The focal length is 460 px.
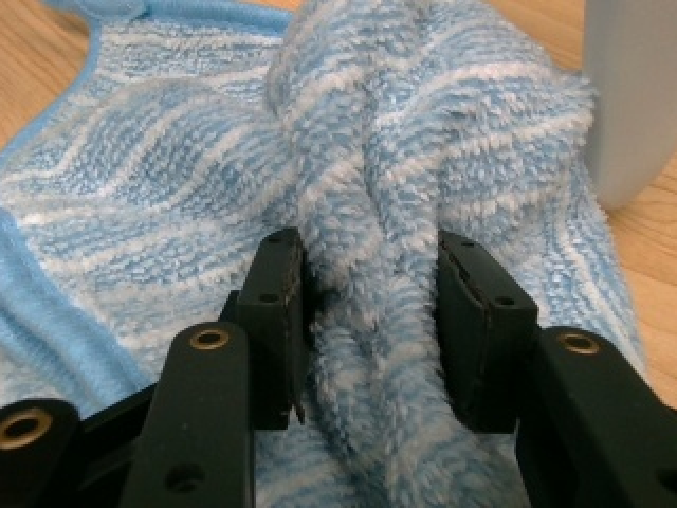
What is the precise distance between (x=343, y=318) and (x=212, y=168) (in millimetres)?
53

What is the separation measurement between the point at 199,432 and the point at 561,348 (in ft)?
0.170

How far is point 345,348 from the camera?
91 mm

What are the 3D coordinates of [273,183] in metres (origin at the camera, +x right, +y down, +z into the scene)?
(-0.015, -0.017, 0.107)

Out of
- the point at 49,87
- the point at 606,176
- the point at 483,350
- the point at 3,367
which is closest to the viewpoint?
the point at 483,350

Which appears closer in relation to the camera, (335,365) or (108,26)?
(335,365)

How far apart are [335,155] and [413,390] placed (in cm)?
4.9

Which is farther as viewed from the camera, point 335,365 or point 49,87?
point 49,87

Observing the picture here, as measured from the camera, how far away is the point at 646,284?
137 millimetres

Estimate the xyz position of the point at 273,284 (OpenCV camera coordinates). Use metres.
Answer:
(-0.011, 0.005, 0.078)

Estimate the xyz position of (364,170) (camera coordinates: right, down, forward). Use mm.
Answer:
(6, -18, 98)

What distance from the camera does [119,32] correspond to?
6.79 inches

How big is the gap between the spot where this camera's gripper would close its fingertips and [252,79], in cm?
8.9

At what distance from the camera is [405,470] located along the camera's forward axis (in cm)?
7.8

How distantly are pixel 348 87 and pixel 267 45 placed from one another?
0.087 metres

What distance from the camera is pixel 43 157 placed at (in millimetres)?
125

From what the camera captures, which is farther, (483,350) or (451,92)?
(451,92)

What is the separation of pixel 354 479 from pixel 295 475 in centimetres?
1.1

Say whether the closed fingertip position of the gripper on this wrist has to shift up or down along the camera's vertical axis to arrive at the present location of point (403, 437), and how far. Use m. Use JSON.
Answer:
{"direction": "down", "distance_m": 0.025}

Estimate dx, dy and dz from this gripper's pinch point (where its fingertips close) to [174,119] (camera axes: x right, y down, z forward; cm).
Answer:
(-5.1, -4.3, 1.0)

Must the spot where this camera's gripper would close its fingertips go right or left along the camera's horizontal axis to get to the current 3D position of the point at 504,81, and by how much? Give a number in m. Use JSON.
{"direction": "right", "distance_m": 0.031}

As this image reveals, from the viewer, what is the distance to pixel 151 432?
5.2cm

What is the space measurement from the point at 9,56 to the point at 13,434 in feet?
0.568

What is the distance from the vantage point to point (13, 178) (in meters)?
0.120

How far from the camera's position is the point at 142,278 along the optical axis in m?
0.104

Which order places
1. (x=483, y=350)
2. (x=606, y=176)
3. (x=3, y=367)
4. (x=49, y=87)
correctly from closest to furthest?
(x=483, y=350) < (x=3, y=367) < (x=606, y=176) < (x=49, y=87)

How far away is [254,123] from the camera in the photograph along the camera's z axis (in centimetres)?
11.9
